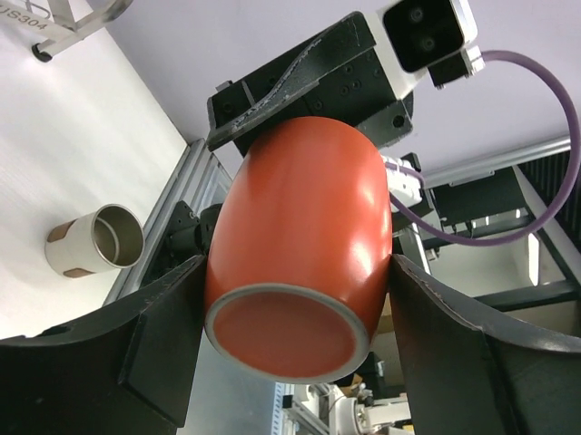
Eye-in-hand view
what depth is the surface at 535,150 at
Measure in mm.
773
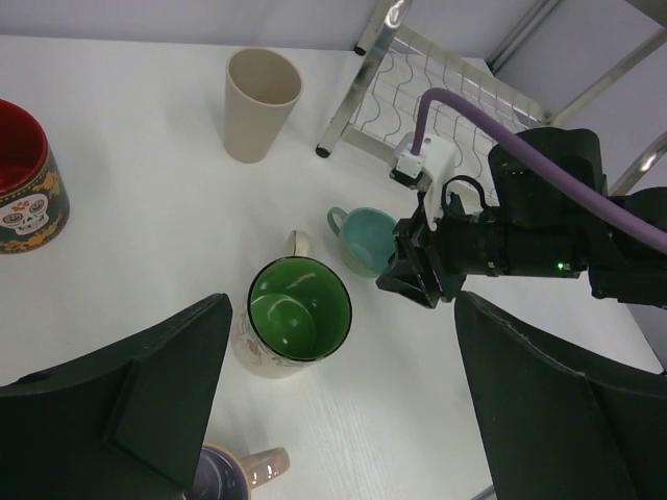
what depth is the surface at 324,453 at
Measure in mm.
436
